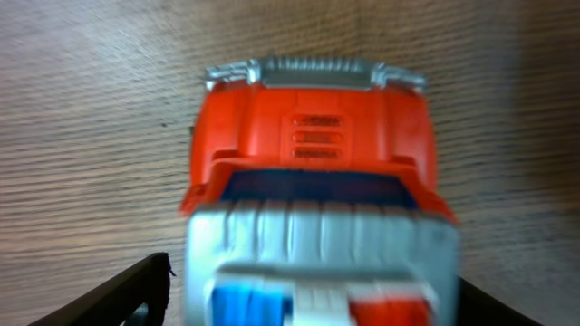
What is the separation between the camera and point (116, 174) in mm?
113

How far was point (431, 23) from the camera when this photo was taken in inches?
3.65

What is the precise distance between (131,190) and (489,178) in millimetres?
137

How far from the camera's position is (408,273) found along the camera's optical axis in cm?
4.1

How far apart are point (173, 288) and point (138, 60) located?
95 mm

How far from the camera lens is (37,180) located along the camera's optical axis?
115 mm

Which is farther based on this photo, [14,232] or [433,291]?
[14,232]

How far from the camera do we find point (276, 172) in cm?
6.0

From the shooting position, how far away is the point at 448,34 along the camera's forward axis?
0.094m

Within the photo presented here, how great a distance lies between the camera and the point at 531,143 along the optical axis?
0.340ft

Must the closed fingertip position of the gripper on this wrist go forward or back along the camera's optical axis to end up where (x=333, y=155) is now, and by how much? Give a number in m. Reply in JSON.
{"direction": "back", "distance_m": 0.035}

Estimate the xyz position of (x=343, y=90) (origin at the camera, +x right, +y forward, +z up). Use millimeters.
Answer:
(12, 64, 16)

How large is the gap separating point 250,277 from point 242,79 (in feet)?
0.157

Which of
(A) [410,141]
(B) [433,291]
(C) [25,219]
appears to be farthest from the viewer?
(C) [25,219]

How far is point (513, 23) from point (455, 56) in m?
0.019

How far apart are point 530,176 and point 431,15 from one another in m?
0.069

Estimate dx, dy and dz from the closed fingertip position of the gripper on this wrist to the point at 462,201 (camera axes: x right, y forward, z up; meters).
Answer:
(0.067, 0.017, 0.019)

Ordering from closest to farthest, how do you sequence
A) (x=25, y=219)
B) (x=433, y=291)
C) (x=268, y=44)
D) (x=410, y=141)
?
(x=433, y=291)
(x=410, y=141)
(x=268, y=44)
(x=25, y=219)

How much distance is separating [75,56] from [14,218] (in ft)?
0.249

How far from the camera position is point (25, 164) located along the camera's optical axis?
0.113m

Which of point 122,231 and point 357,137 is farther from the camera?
point 122,231

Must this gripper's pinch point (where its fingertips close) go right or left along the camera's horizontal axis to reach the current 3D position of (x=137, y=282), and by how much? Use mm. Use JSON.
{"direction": "left", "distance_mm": 39}

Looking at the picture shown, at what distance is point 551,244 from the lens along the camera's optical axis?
116mm

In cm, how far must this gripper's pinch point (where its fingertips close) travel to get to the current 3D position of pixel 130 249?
7.3

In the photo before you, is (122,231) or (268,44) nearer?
(268,44)

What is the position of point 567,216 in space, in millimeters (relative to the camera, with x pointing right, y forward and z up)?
(107, 112, -21)

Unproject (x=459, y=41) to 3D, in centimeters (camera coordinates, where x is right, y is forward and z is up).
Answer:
(5.4, 9.4, 4.0)
